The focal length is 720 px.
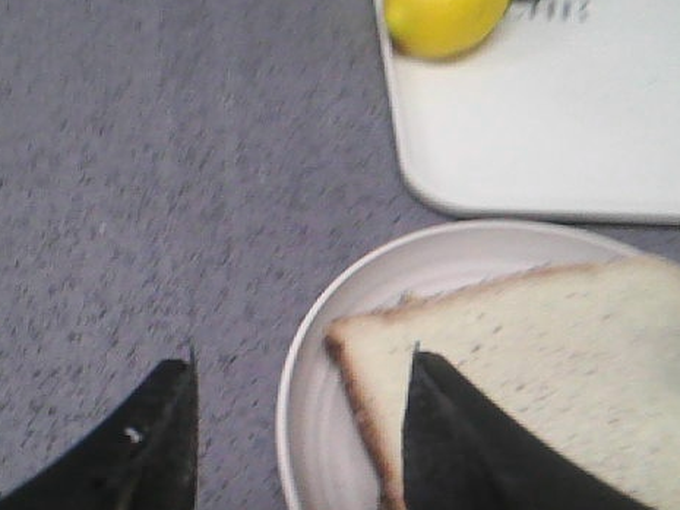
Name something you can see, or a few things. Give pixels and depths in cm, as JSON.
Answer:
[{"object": "bread", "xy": [587, 371], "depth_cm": 25.0}]

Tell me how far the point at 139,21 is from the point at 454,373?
0.40 m

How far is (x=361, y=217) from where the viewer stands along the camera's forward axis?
0.35m

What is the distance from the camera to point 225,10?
0.46 meters

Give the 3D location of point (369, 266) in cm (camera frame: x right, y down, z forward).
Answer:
(1.2, 0.5, 30.4)

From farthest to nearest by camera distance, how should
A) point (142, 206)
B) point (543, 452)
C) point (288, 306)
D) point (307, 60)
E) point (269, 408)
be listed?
point (307, 60)
point (142, 206)
point (288, 306)
point (269, 408)
point (543, 452)

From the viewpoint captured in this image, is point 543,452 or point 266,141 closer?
point 543,452

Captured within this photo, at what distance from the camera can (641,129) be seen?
413mm

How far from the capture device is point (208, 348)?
30.2cm

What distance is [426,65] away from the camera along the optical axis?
1.422 ft

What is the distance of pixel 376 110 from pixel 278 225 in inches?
4.09

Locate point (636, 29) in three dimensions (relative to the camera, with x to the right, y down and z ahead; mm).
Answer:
(191, -146, 477)

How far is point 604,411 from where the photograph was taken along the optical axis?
241 mm

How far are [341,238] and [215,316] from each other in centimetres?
7.3

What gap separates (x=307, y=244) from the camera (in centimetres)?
34.1

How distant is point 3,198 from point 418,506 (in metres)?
0.30

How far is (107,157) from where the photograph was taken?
14.37 inches
